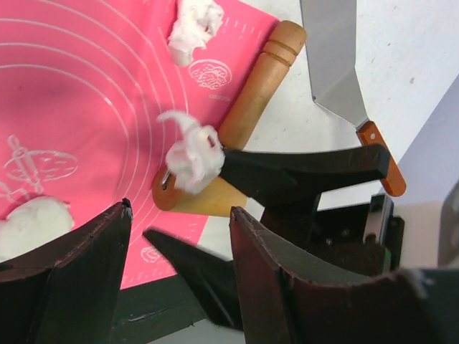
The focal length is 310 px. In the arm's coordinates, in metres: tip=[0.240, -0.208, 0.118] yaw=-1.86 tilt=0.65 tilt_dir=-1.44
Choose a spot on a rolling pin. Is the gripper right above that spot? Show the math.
Rolling pin: pixel (219, 197)
Going straight down, the gripper lands at: (97, 124)
Offset right in the image: about 0.086 m
Offset up in the image: about -0.084 m
Image right, in the arm's axes = (cos(yaw), sin(yaw)) = (cos(-1.86), sin(-1.86)) = (-0.285, -0.958)
Image up, in the arm's axes = (-sin(yaw), cos(yaw)) = (0.958, -0.285)
Move = offset right * image right + offset up * image up = 0.086 * (-0.285, -0.958) + (-0.084) * (0.958, -0.285) = (-0.105, -0.058) m
Goal = tip + move = (0.240, -0.208) + (-0.105, -0.058) = (0.135, -0.266) m
Length of the move = sqrt((-0.105)^2 + (-0.058)^2) = 0.120 m
Lined up (within 0.02 m)? 0.120 >= 0.02, so no
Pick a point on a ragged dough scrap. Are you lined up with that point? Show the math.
Ragged dough scrap: pixel (40, 221)
Going straight down, the gripper lands at: (97, 124)
Offset right in the image: about -0.058 m
Offset up in the image: about -0.064 m
Image right, in the arm's axes = (cos(yaw), sin(yaw)) = (cos(-1.86), sin(-1.86)) = (-0.285, -0.958)
Image up, in the arm's axes = (-sin(yaw), cos(yaw)) = (0.958, -0.285)
Move = offset right * image right + offset up * image up = -0.058 * (-0.285, -0.958) + (-0.064) * (0.958, -0.285) = (-0.045, 0.074) m
Goal = tip + move = (0.240, -0.208) + (-0.045, 0.074) = (0.195, -0.134) m
Length of the move = sqrt((-0.045)^2 + 0.074^2) = 0.087 m
Lined up (within 0.02 m)? 0.087 >= 0.02, so no
